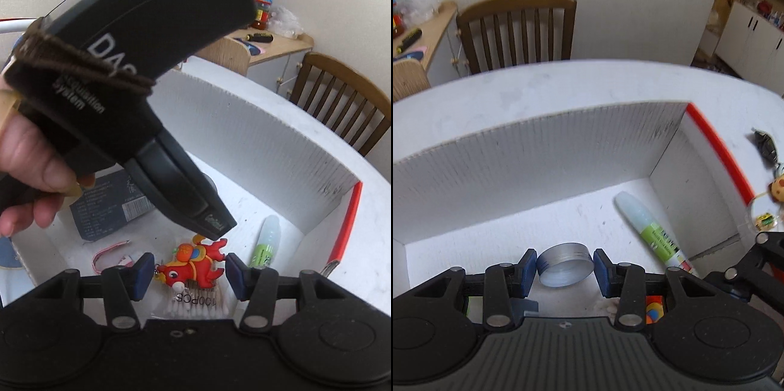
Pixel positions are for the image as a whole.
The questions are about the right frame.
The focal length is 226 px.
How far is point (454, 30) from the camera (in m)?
0.52
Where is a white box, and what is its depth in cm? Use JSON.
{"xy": [519, 168], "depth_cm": 15.7}
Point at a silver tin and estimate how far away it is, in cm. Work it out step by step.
Pixel: (566, 268)
Opposite edges: (537, 272), (591, 257)
Apparent span = sqrt((591 - 537)**2 + (272 - 257)**2) = 56 px
True span ~ 3.5 cm
Depth = focal length * true span / apparent span = 226 * 3.5 / 56 = 14.1 cm
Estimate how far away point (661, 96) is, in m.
0.31
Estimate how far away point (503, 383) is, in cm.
3.7
